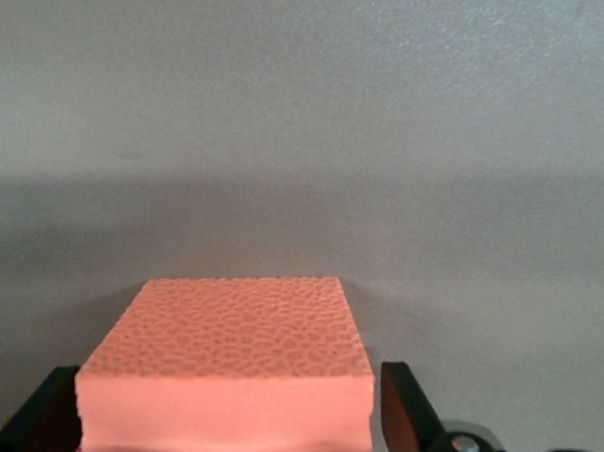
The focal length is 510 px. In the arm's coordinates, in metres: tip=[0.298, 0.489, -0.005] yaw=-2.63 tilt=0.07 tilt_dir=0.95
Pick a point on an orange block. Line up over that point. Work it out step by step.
Orange block: at (226, 395)
Going straight down, the gripper lands at: (232, 372)
Offset right in the picture ≈ 0.007 m
Offset up in the picture ≈ 0.027 m, after correcting for the viewing angle (in raw pixels, the point is below the landing spot)
Picture right, in the arm's axes = (cos(yaw), sin(yaw)) = (cos(-2.63), sin(-2.63)) = (-0.872, -0.490)
Picture up, in the arm's axes = (-sin(yaw), cos(yaw)) = (0.490, -0.872)
Move = offset right · picture right + offset up · picture up = 0.007 · (-0.872, -0.490) + 0.027 · (0.490, -0.872) = (0.007, -0.027) m
Goal = tip + move = (0.298, 0.489) + (0.007, -0.027) = (0.305, 0.462) m
Length of the move = √(0.007² + (-0.027)²) = 0.028 m
Lined up before the move (within 0.02 m)? 0.028 ≥ 0.02, so no
